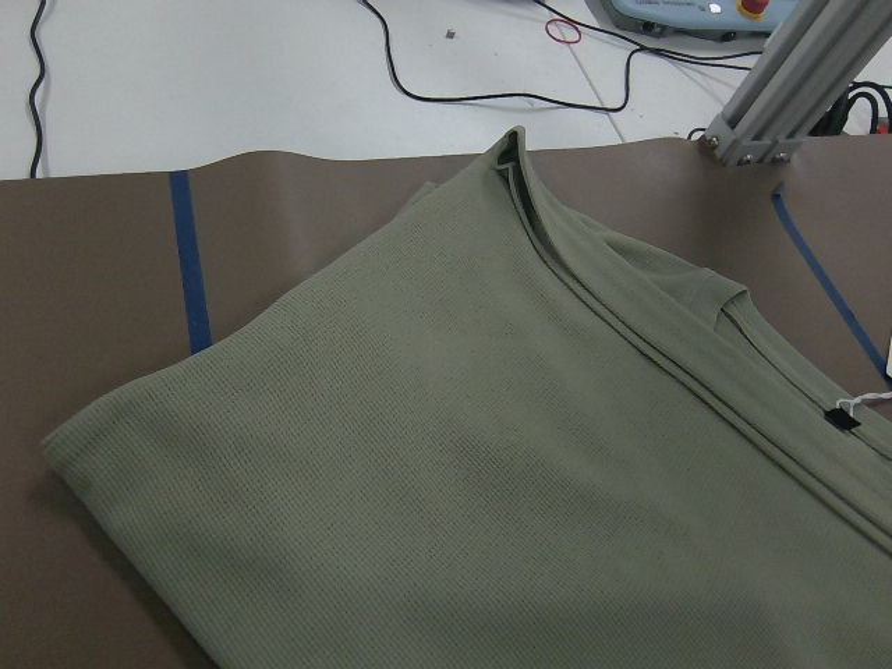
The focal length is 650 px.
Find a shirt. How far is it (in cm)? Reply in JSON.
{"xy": [488, 460], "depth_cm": 31.8}
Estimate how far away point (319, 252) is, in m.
0.361
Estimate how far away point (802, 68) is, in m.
0.404
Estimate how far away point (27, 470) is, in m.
0.272
